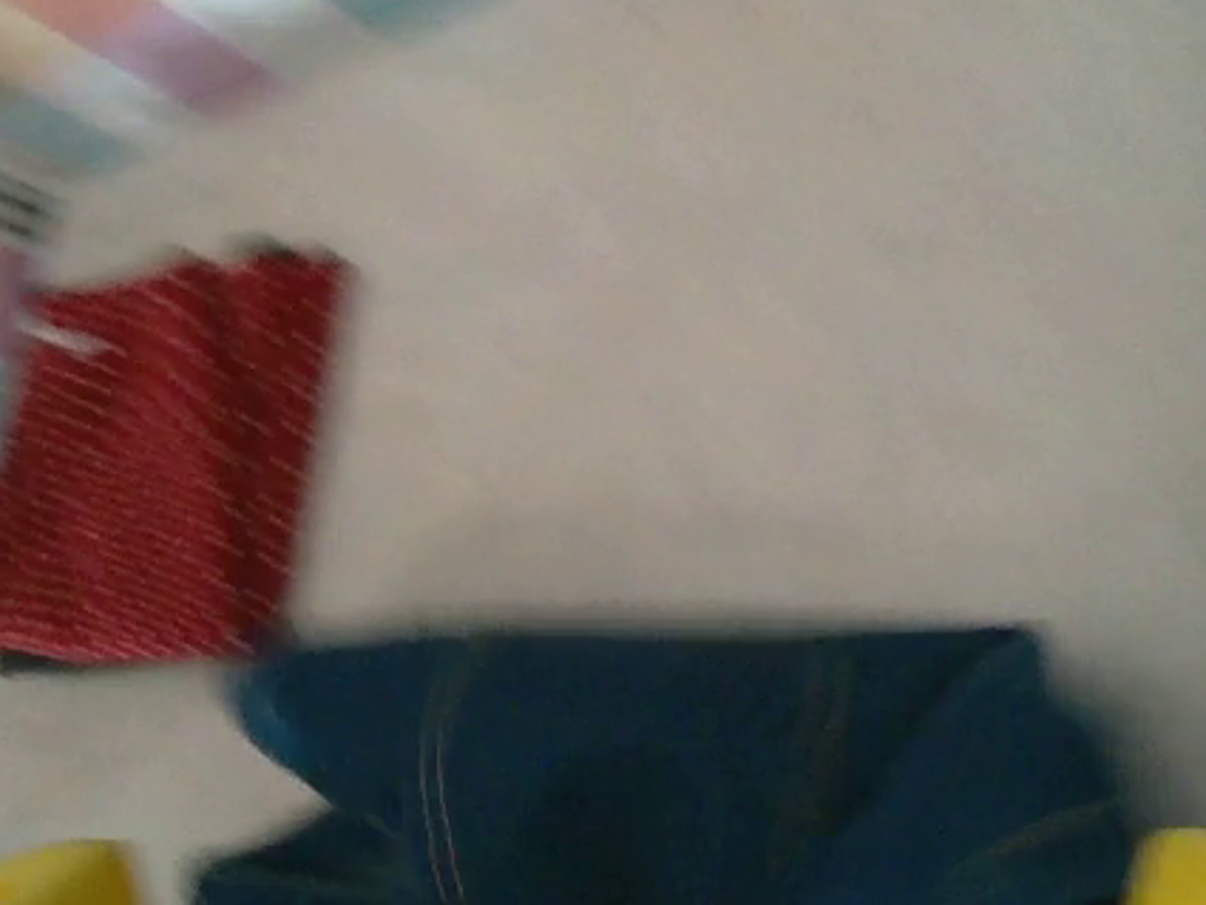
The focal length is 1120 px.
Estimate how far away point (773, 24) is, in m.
0.426
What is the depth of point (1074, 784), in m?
0.252
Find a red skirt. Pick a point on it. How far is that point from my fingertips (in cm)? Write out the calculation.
Where the fingertips would meet: pixel (637, 898), depth ~ 9.3 cm
Red skirt: pixel (131, 531), depth ~ 53.8 cm
Ahead = object depth - fingertip depth = 53.8 - 9.3 = 44.5 cm
Right of the fingertips ~ -23.8 cm
Down from the fingertips ~ -0.9 cm
Distance = sqrt(ahead**2 + right**2 + down**2) = sqrt(44.5**2 + (-23.8)**2 + (-0.9)**2) = 50.5 cm
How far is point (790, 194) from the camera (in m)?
0.399
